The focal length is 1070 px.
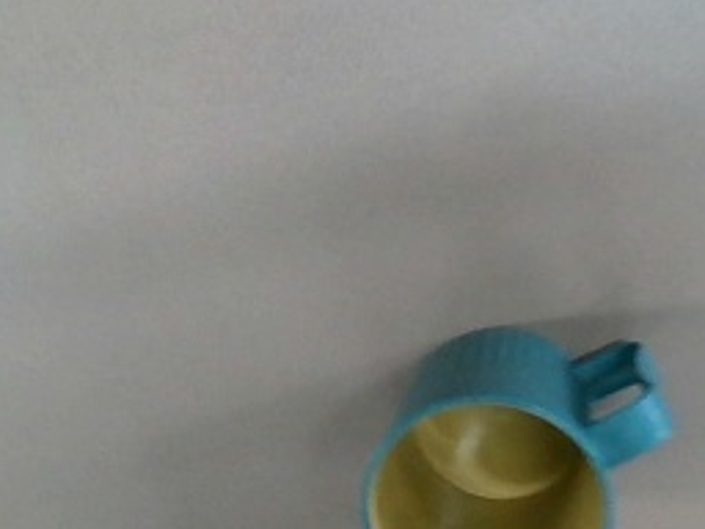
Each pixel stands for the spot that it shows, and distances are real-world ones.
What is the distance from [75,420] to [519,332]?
19.3cm

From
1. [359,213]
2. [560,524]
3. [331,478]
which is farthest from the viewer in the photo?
[331,478]

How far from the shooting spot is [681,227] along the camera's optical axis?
40.1cm

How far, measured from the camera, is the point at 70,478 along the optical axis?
1.557 ft

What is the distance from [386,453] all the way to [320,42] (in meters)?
0.15

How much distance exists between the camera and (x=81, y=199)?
0.45 m

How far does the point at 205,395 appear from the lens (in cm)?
45.4

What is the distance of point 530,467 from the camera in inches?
17.11

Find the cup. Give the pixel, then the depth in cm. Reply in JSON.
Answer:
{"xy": [497, 489], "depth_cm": 44.0}

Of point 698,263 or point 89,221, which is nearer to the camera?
point 698,263

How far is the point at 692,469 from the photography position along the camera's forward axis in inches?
16.59

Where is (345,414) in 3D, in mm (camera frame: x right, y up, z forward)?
(-2, -63, 445)

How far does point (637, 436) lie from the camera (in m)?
0.35

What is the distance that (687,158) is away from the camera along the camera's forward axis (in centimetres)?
39.5

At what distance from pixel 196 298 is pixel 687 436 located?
0.21 meters

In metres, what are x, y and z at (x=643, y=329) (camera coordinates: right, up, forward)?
(0.116, -0.025, 0.414)

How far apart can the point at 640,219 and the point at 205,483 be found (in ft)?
0.70
